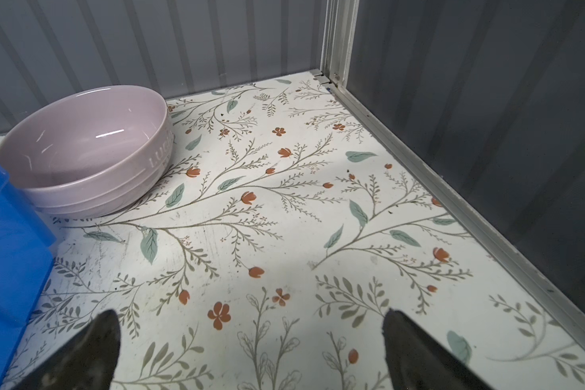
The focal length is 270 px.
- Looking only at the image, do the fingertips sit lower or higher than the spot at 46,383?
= higher
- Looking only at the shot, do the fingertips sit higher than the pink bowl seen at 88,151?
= no
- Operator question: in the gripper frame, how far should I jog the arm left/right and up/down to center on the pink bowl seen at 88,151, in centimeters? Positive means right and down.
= [-20.3, 4.1]
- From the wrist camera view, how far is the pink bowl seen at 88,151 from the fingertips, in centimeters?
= 32.5
